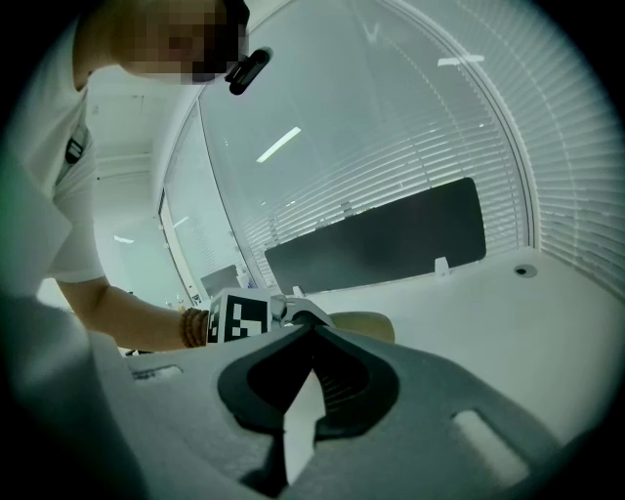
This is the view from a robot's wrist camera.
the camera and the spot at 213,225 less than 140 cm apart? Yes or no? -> Yes
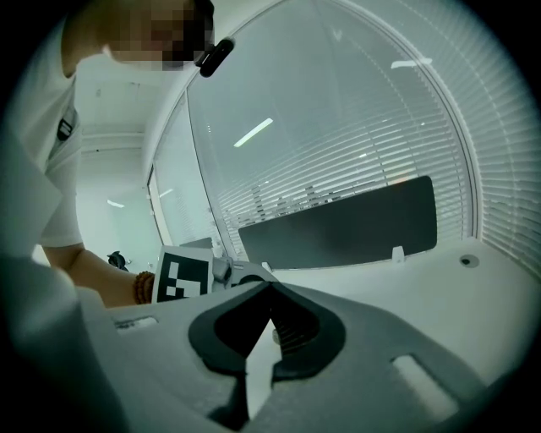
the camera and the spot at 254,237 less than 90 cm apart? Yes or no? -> Yes
